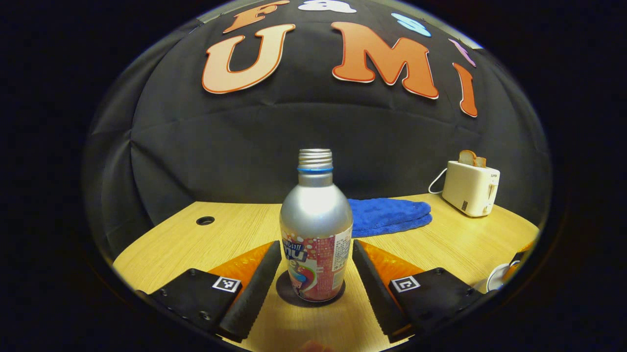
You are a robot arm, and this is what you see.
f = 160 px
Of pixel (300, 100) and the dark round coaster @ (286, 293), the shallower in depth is the dark round coaster @ (286, 293).
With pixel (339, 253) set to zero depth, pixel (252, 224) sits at 22.6 cm.
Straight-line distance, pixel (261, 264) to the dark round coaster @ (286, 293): 8.1 cm.
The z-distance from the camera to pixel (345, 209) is 10.5 cm.
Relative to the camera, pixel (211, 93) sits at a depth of 30.7 cm.
